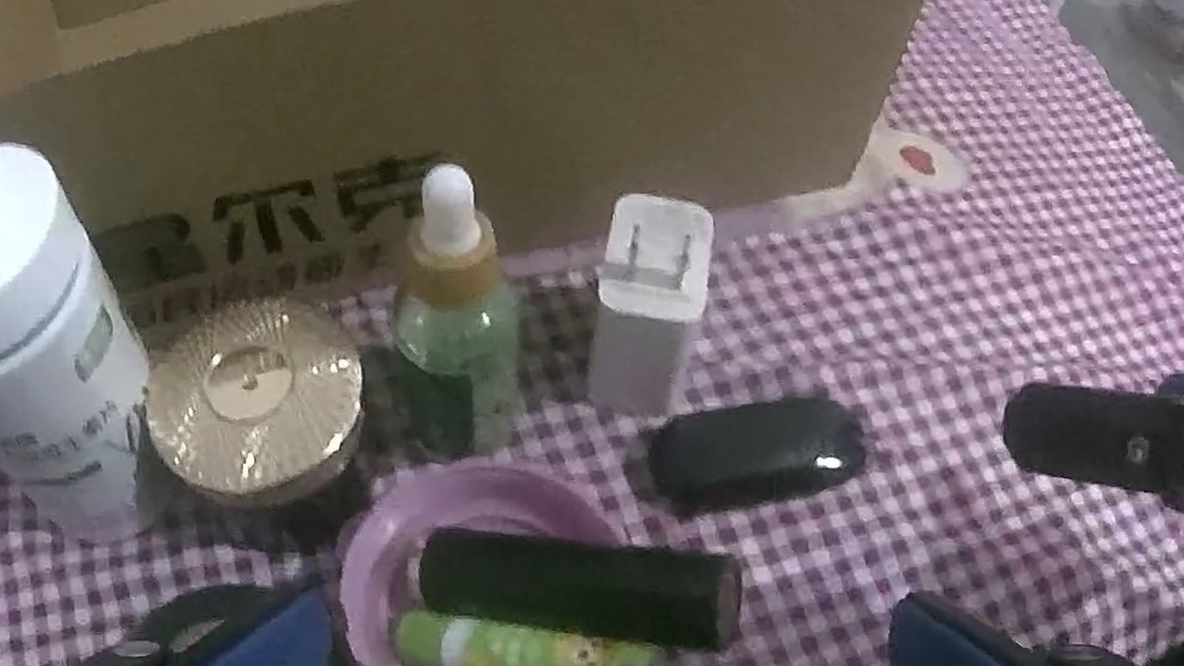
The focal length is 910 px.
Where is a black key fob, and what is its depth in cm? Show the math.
Location: (753, 451)
Endpoints: (644, 473), (865, 434)
Size in the image = √((865 − 644)² + (473 − 434)²) = 224 px
Real size ≈ 6.4 cm
Depth = focal length × real size / size in the image = 910 × 6.4 / 224 = 26.0 cm
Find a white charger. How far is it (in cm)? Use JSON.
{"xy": [648, 297], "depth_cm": 22.5}
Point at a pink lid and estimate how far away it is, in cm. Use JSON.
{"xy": [388, 557], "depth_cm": 21.0}
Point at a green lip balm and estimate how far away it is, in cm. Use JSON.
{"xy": [534, 658], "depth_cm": 18.8}
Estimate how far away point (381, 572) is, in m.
0.21
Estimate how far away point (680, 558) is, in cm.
18.8
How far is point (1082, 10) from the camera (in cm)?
130.0
